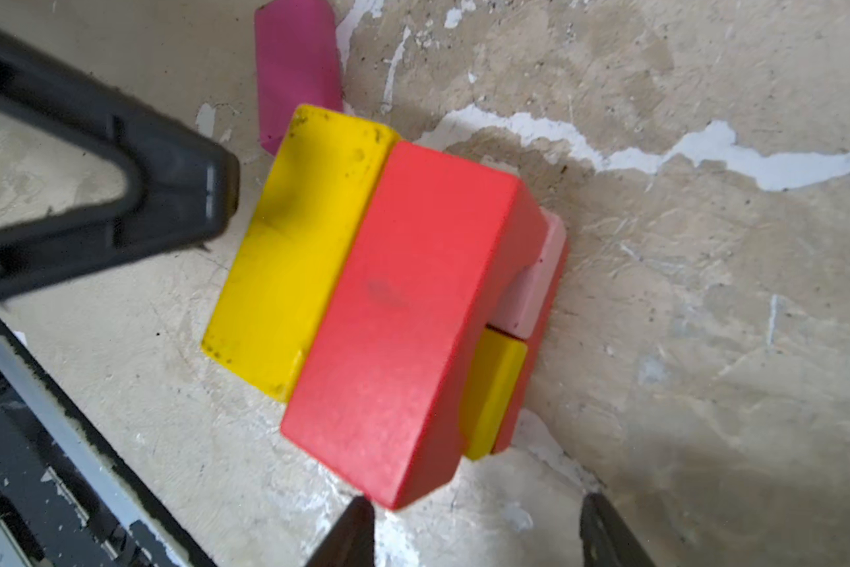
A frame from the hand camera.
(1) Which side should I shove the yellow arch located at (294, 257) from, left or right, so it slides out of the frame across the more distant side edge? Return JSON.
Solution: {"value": "left"}
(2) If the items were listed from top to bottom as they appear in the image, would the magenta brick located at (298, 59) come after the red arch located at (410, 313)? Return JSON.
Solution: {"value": "no"}
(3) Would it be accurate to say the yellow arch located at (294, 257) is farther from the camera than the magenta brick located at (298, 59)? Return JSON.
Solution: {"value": "no"}
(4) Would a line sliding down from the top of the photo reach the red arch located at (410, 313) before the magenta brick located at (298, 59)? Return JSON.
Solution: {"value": "no"}
